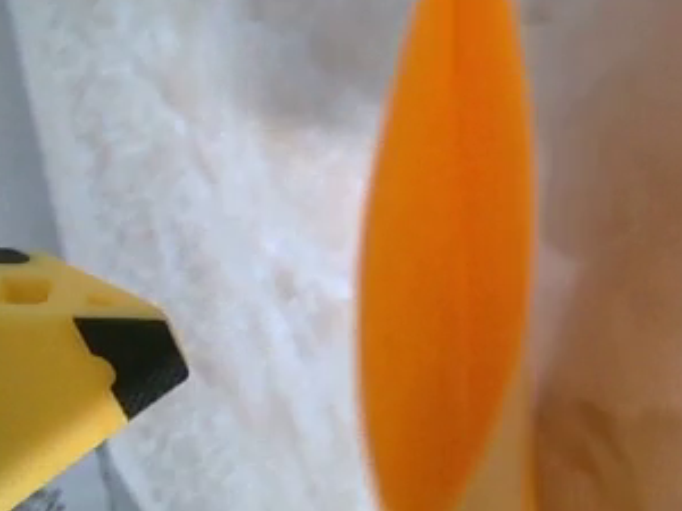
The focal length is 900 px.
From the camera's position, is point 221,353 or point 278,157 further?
point 221,353

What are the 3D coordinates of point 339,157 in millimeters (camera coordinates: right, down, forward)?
(0, -23, 212)

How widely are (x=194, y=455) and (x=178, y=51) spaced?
210 mm

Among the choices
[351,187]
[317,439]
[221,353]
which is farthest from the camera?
[221,353]

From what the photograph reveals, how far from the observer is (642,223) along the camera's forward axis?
128 millimetres

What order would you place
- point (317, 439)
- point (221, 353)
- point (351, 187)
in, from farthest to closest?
point (221, 353), point (317, 439), point (351, 187)

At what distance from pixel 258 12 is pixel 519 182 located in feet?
0.372

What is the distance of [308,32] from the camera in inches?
8.24

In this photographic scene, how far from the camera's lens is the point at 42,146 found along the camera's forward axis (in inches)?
22.77

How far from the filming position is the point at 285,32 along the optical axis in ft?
0.724

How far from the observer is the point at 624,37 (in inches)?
4.76

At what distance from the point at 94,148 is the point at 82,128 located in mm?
17

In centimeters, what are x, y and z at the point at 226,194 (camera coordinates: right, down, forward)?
(-3.6, -2.0, 29.2)

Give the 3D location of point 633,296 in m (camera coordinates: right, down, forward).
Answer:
(0.045, 0.006, 0.133)

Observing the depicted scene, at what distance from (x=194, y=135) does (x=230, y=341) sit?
0.076 metres

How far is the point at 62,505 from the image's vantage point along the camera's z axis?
2.356 feet

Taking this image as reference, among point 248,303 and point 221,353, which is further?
point 221,353

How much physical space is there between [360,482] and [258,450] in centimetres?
9.0

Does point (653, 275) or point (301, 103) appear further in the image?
point (301, 103)

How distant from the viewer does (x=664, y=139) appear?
0.391ft

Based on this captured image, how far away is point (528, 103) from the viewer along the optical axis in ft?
0.471

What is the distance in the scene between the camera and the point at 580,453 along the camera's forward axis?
0.157m

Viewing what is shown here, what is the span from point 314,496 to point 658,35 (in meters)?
0.214
